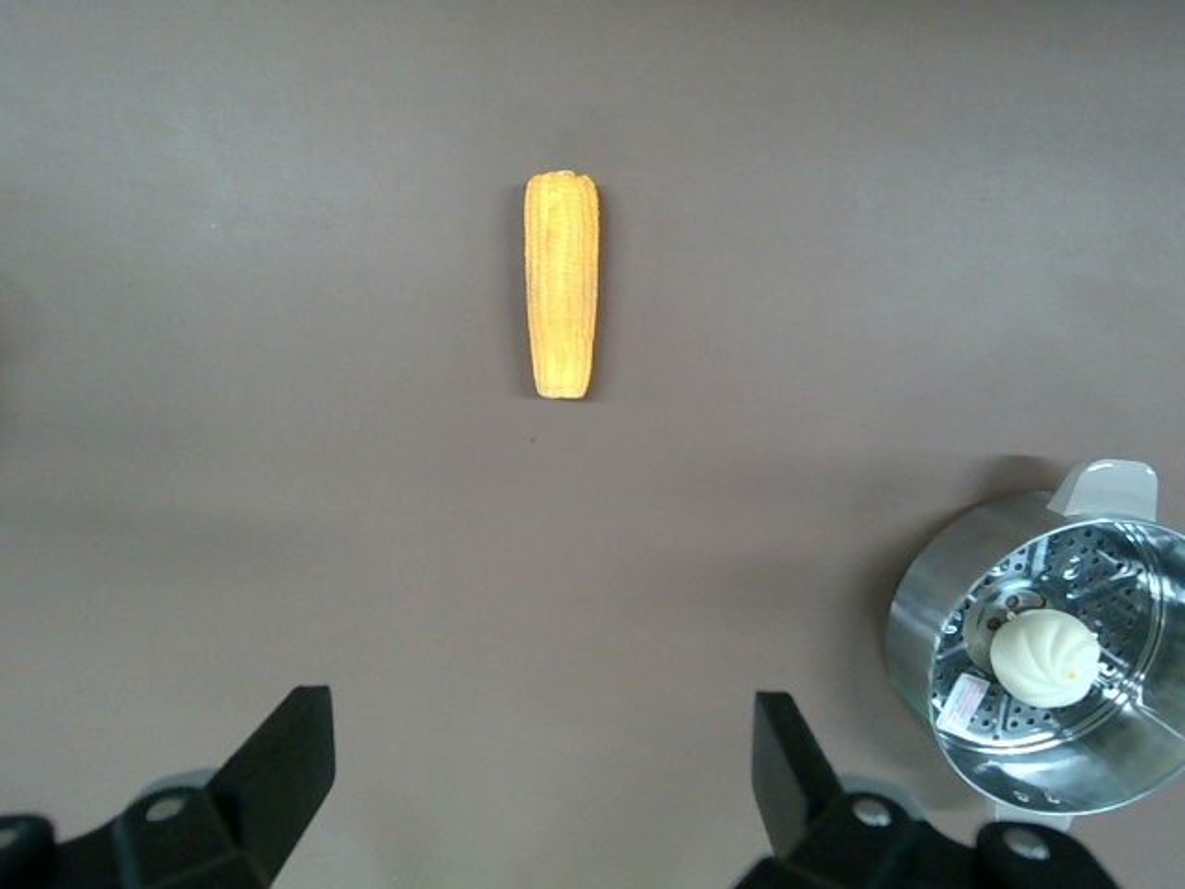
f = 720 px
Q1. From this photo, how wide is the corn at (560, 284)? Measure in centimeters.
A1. 4.9 cm

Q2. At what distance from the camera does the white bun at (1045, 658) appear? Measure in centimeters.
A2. 55.2 cm

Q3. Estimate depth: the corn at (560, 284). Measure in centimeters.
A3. 48.3 cm

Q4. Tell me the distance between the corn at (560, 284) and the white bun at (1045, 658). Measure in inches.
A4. 18.4 in

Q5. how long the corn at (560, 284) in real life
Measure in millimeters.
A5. 153 mm

